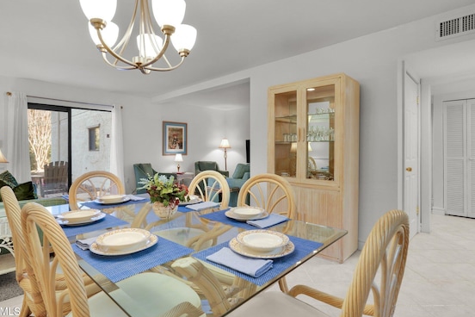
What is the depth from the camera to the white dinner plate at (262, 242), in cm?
108.9
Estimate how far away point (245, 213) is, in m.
1.512
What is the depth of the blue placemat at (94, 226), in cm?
133.0
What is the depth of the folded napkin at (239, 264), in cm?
90.7
